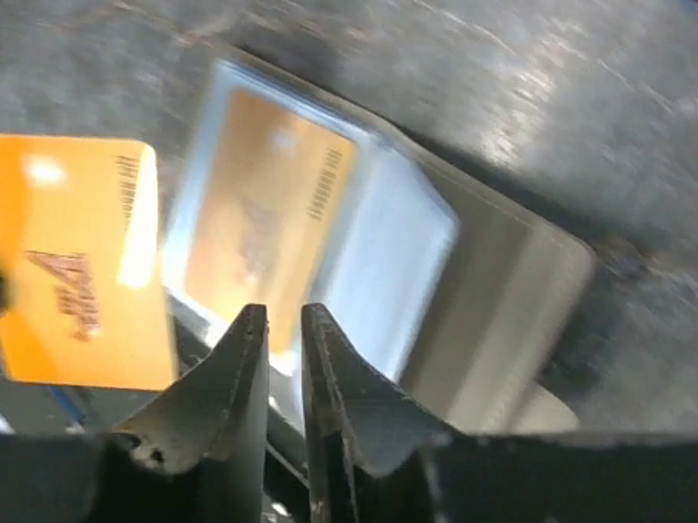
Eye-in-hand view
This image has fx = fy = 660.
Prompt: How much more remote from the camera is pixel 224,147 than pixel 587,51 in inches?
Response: ~2.3 inches

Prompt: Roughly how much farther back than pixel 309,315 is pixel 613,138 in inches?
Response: ~1.7 inches

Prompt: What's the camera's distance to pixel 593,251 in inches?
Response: ~7.3 inches

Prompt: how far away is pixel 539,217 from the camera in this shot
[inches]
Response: ~7.4 inches

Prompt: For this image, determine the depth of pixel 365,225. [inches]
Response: ~8.3 inches

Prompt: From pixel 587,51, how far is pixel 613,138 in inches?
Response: ~0.9 inches

